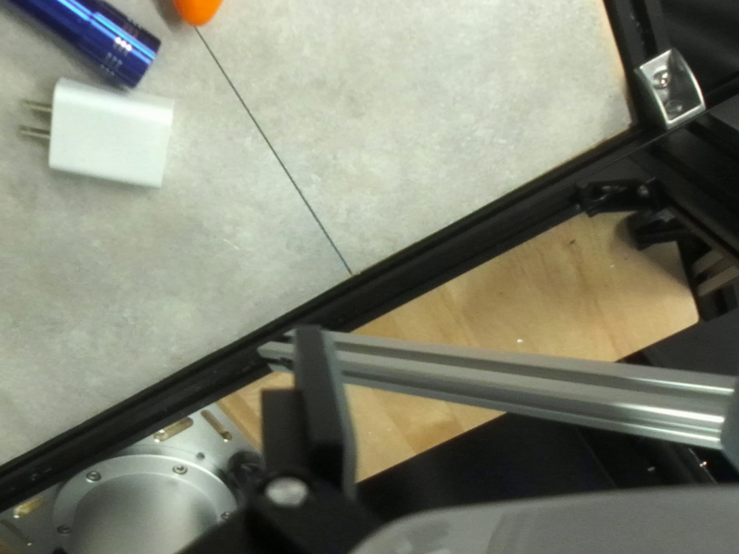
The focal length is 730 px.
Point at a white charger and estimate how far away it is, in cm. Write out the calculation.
Position in the image: (112, 134)
Edge pixels: (49, 122), (168, 146)
Size in pixels = sqrt((168 - 49)^2 + (146 - 122)^2) = 121 px
Real size: about 5.3 cm
Distance from the camera = focal length * real size / size in pixels = 730 * 5.3 / 121 = 32.0 cm
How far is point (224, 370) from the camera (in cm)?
42.0
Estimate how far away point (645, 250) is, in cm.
41.2
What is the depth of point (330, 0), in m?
0.324
